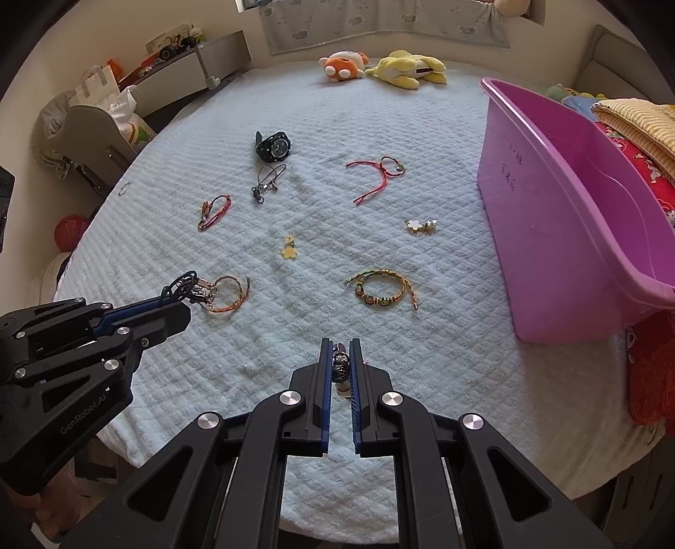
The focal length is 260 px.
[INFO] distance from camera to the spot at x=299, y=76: 735 mm
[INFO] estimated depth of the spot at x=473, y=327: 263 mm
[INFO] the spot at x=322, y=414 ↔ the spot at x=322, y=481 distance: 199 mm
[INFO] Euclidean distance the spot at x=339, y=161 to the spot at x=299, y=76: 679 mm
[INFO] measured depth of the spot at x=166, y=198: 453 mm
